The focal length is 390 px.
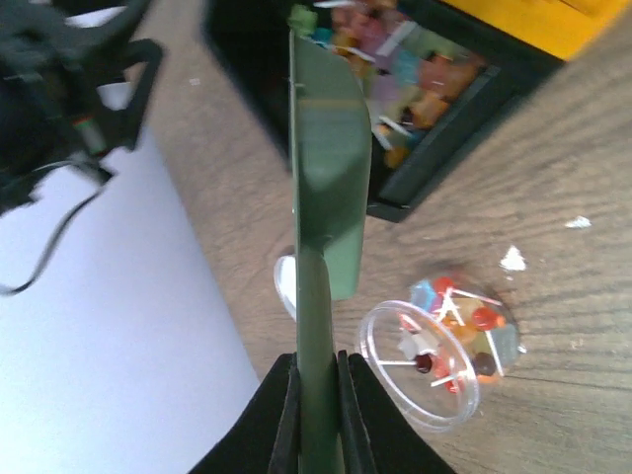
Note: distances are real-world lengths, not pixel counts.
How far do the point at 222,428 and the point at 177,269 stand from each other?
0.919 ft

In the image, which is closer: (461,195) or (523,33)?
(523,33)

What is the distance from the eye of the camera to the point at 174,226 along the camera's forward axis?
0.674 metres

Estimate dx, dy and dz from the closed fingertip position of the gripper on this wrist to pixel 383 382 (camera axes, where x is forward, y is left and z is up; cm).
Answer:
(17.5, -4.7, -6.8)

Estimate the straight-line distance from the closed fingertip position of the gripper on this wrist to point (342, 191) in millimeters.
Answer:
53

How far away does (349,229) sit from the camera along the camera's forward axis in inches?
4.99

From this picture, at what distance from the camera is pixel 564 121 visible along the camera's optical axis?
0.590 ft

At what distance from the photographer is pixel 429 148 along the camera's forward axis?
193 millimetres

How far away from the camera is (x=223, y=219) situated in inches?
20.73

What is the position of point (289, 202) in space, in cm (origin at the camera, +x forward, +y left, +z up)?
(38.6, 2.4, 3.4)

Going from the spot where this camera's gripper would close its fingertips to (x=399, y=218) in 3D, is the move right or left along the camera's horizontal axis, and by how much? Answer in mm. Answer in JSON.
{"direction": "right", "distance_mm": 51}

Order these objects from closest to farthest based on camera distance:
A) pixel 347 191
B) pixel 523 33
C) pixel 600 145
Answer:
pixel 347 191, pixel 523 33, pixel 600 145

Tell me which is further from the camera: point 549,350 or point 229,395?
point 229,395

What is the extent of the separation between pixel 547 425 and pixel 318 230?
0.739 feet

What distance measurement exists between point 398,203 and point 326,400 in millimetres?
167

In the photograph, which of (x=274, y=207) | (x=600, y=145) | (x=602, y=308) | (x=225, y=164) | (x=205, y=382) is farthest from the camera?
(x=205, y=382)

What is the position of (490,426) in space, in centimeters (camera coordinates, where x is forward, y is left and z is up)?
(28.1, -13.0, -13.9)

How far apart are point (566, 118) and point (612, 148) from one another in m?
0.024

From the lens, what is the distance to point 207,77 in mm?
428

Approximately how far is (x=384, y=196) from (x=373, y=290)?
0.127 m

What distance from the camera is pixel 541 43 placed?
0.142 metres

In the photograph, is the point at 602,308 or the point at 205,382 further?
the point at 205,382

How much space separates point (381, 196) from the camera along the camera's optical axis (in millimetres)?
226

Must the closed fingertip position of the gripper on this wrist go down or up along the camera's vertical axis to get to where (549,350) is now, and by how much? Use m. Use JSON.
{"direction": "down", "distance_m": 0.032}

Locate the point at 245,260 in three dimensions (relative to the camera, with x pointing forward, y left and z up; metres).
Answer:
(0.517, 0.092, -0.031)

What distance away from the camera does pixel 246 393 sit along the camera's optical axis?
2.237 feet

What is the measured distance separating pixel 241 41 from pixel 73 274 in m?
0.489
